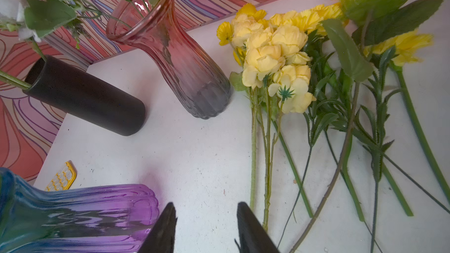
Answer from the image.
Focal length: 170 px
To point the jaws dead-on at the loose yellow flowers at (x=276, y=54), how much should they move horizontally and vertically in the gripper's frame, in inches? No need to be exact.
right 4, up 2

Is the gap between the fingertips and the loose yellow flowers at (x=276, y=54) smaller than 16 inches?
Yes

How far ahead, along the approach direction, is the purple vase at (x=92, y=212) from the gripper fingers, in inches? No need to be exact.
3

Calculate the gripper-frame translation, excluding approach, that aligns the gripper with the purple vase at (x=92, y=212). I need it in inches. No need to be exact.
left 6, down 5

